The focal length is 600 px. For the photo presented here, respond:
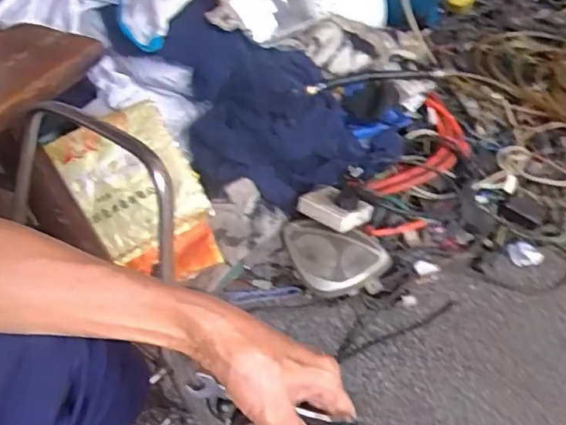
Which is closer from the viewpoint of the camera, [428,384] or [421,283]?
[428,384]

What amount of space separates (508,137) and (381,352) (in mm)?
511

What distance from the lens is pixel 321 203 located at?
937mm

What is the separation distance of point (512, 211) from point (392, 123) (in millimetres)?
261

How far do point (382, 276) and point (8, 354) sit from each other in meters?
0.649

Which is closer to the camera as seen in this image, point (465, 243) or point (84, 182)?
point (84, 182)

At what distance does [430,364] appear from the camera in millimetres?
887

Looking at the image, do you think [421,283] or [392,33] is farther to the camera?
[392,33]

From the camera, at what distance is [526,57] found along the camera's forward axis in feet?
4.410

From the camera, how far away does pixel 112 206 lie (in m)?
0.938

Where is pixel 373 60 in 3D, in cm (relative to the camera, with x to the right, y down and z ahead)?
(18.1, -30.3, 120.3)

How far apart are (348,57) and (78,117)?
27.29 inches

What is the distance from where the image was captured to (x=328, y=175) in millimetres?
1013

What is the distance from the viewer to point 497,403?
0.842 m

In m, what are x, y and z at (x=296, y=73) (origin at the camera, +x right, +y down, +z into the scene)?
(0.025, -0.250, 1.087)

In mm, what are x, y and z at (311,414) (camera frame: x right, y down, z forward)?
(19, 136, 407)

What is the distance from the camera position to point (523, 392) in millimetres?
853

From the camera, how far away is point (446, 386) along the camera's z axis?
863mm

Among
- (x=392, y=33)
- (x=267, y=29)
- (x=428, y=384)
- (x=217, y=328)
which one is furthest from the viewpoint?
(x=392, y=33)

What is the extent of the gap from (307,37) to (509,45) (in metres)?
0.513

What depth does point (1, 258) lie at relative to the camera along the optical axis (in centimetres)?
37.6

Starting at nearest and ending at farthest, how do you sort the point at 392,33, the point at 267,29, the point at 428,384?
the point at 428,384, the point at 267,29, the point at 392,33

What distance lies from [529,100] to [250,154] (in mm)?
600
